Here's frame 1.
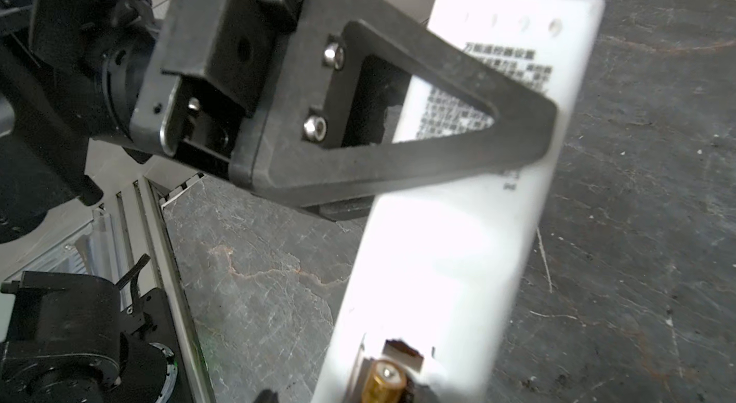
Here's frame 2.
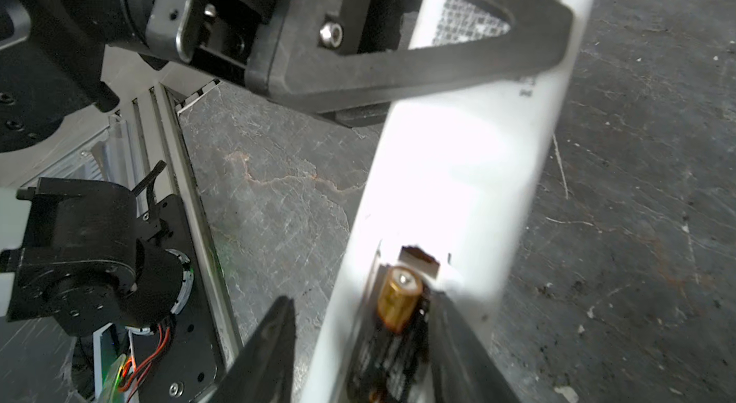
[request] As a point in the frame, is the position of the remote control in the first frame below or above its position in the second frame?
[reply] below
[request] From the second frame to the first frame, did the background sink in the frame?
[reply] yes
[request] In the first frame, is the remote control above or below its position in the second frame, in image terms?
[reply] below
